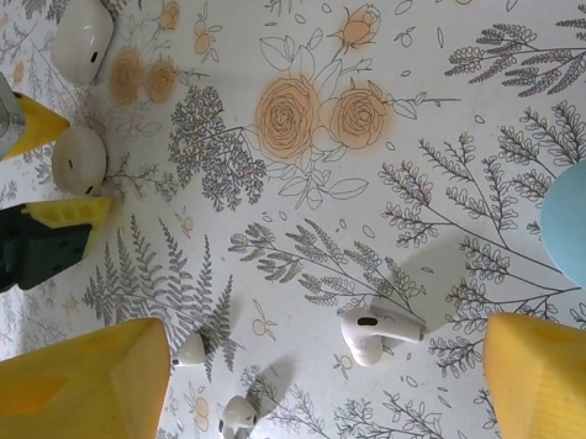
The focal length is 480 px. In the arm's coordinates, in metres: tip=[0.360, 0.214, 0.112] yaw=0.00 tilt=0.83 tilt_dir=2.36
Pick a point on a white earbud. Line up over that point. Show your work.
White earbud: pixel (364, 328)
Going straight down, the gripper lands at: (492, 277)
Error right in the image ≈ -0.045 m
Error up in the image ≈ -0.021 m
Image right, in the arm's axes = (cos(yaw), sin(yaw)) = (cos(0.00), sin(0.00)) = (1.000, 0.000)
Image up, in the arm's axes = (-sin(yaw), cos(yaw)) = (0.000, 1.000)
Move = error right * image right + error up * image up = -0.045 * (1.000, 0.000) + (-0.021) * (0.000, 1.000) = (-0.045, -0.021) m
New position = tip + move = (0.360, 0.214) + (-0.045, -0.021) = (0.315, 0.193) m
Distance to move = sqrt((-0.045)^2 + (-0.021)^2) = 0.050 m
Lined up already (within 0.02 m)? 0.050 >= 0.02, so no
